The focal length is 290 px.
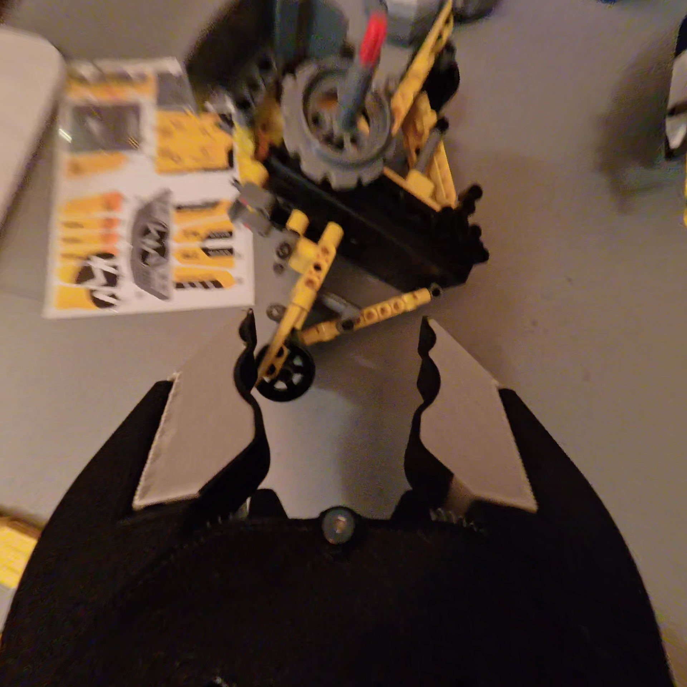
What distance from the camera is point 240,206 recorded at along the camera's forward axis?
136 mm

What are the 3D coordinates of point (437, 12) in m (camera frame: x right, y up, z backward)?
(0.069, 0.241, -0.210)

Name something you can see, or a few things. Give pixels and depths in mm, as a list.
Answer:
- small black spoked wheel (286, 373): 134 mm
- yellow holed beam (308, 290): 122 mm
- large grey toothed wheel (336, 137): 97 mm

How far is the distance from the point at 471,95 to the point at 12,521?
0.412 meters

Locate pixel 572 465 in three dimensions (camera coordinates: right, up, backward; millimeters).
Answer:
(53, -28, -67)

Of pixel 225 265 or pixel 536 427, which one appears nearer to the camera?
pixel 536 427

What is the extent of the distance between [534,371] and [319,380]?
0.144m

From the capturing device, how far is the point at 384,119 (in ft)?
0.323

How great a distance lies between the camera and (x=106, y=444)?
70mm

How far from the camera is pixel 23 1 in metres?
0.217

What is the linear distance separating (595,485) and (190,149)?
1.166 ft

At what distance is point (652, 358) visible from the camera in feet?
0.650

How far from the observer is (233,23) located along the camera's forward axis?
8.4cm

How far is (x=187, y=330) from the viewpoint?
18.6 cm

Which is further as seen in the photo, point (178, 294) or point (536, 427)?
point (178, 294)

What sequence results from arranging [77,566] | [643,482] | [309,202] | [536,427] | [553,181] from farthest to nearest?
[553,181]
[643,482]
[309,202]
[536,427]
[77,566]

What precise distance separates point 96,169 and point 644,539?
0.435 meters

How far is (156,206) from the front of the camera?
7.79 inches
